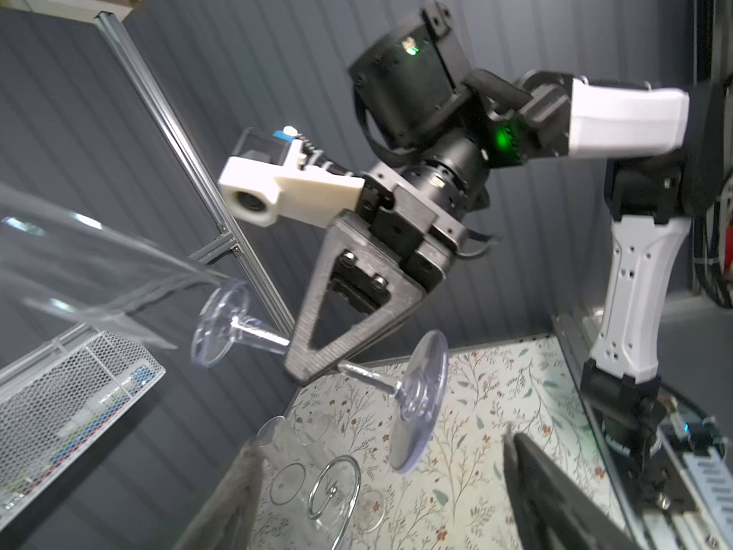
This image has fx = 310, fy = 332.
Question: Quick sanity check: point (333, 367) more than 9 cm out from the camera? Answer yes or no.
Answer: Yes.

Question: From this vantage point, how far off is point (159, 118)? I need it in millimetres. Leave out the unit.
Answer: 757

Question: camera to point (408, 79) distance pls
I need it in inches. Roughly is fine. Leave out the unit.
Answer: 8

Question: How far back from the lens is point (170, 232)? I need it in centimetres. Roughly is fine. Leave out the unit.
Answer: 73

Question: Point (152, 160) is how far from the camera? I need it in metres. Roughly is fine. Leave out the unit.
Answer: 0.73

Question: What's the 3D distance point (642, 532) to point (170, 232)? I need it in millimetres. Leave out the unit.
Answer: 958

